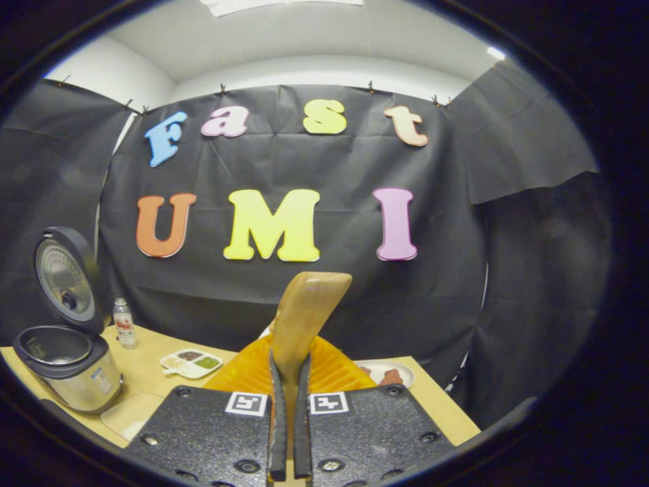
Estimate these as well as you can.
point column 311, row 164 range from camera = 0.797 m.
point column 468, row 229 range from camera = 0.775 m.
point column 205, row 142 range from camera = 0.746 m.
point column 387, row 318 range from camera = 0.754 m.
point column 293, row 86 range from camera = 0.809 m.
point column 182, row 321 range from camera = 0.661 m.
